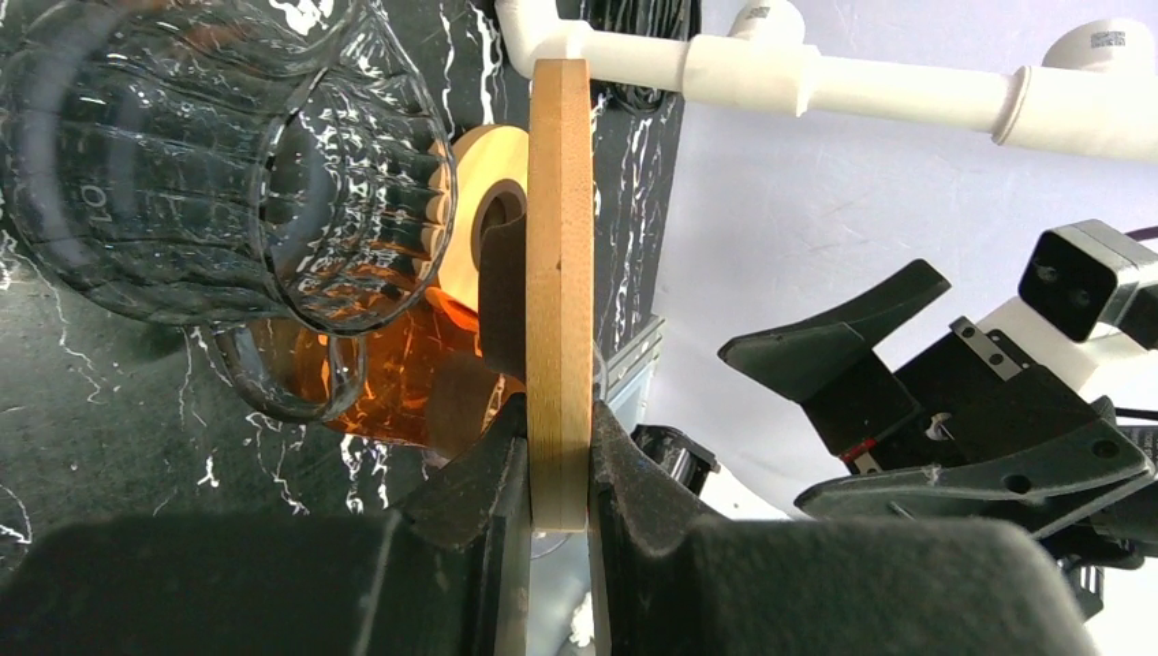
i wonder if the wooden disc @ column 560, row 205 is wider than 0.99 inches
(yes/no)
no
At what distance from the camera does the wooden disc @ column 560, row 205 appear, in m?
approx. 0.106 meters
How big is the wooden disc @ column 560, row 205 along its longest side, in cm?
approx. 9.3 centimeters
